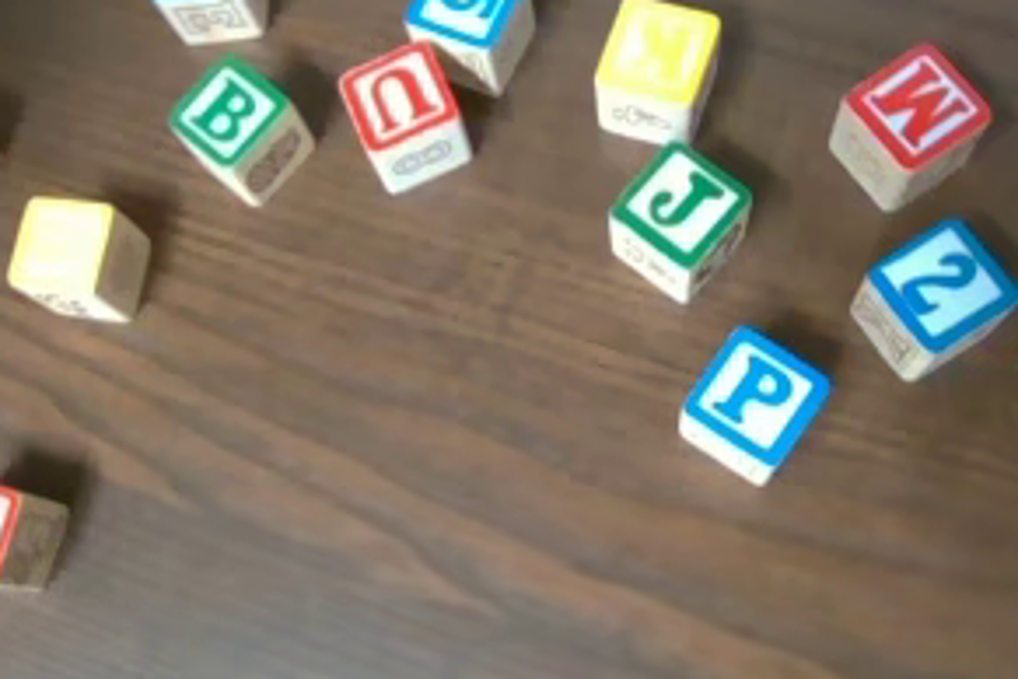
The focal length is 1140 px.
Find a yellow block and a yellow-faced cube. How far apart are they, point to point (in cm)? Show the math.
Yellow block: at (655, 64), depth ≈ 33.3 cm
Yellow-faced cube: at (82, 250), depth ≈ 35.3 cm
Difference across the image ≈ 18.2 cm
Depth difference = 35.3 - 33.3 = 2.0 cm
Total distance = √(difference across the image² + depth difference²) = √(18.2² + 2.0²) = 18.3 cm
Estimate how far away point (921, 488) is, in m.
0.33
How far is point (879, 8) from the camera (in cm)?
35.7
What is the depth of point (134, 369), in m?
0.38
